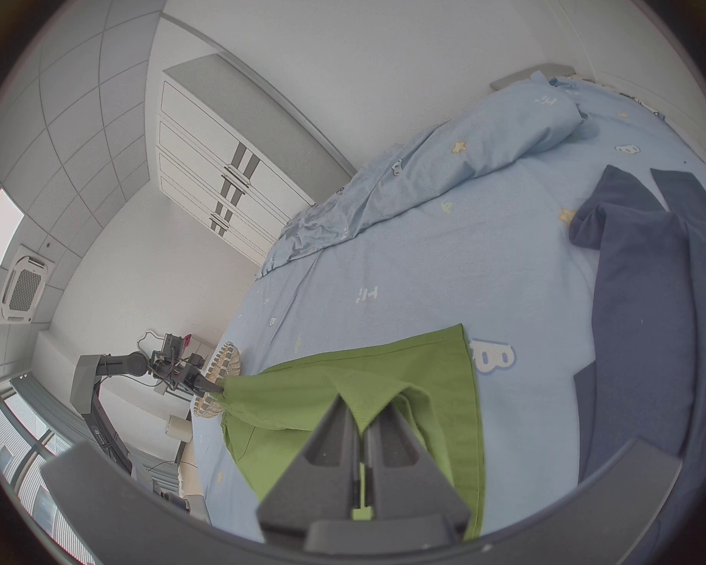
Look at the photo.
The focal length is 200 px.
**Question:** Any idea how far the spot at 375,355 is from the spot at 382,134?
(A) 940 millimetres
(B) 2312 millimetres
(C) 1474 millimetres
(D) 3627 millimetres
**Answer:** C

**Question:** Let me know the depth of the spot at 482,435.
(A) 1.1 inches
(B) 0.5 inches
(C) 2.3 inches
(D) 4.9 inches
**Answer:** D

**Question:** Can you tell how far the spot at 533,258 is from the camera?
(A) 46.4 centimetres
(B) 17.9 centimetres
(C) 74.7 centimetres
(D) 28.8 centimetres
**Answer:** B

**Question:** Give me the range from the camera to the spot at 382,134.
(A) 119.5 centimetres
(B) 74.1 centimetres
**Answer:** A

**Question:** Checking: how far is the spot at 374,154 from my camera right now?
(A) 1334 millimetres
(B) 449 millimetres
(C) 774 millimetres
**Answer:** A

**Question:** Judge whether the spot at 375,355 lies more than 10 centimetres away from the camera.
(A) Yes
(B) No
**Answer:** A

